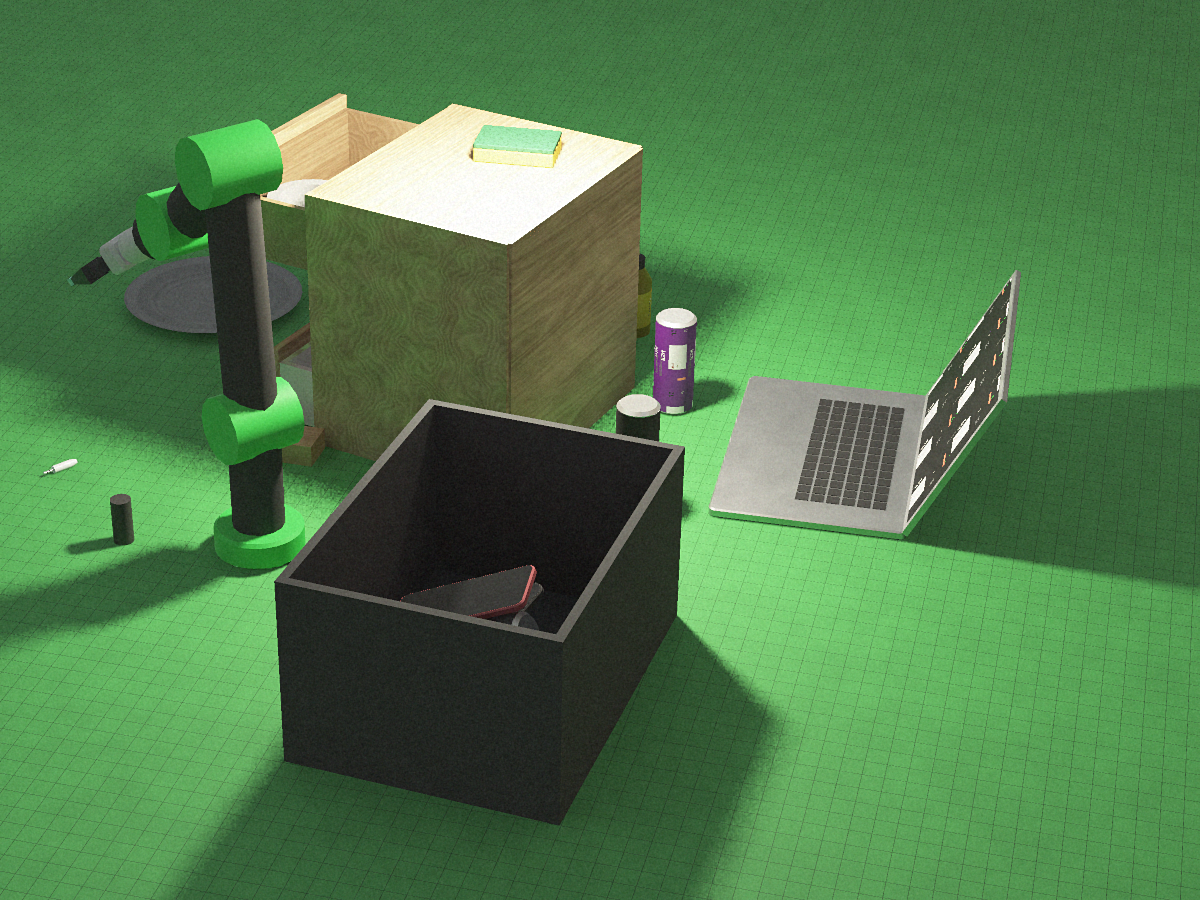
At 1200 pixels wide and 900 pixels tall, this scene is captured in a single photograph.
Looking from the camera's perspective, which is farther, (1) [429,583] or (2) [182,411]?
(2) [182,411]

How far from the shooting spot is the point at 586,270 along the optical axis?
2.89 meters

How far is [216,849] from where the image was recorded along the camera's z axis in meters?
2.27

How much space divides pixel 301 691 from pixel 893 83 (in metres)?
2.15

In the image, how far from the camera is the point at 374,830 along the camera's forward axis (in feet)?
7.56

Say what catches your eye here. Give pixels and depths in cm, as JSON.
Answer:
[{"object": "laptop", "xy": [864, 440], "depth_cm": 298.1}, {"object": "phone", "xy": [480, 594], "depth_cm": 237.0}]

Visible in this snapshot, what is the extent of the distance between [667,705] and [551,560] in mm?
252

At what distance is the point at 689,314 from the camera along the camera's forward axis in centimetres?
301.0

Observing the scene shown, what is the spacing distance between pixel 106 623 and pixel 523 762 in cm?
58.0

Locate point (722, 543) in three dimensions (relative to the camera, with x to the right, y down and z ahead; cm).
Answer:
(14.6, 11.1, 278.2)

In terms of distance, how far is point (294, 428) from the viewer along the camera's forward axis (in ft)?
8.72

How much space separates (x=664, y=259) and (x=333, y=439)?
2.385 ft

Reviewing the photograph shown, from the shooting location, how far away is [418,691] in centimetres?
229.4

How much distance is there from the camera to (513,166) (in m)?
2.89

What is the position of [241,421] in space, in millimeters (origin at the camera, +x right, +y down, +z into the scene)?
(-402, -32, 2615)

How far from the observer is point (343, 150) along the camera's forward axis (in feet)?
10.28

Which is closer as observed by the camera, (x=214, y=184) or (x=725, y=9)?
(x=214, y=184)

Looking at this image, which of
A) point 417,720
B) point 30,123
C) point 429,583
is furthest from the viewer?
point 30,123
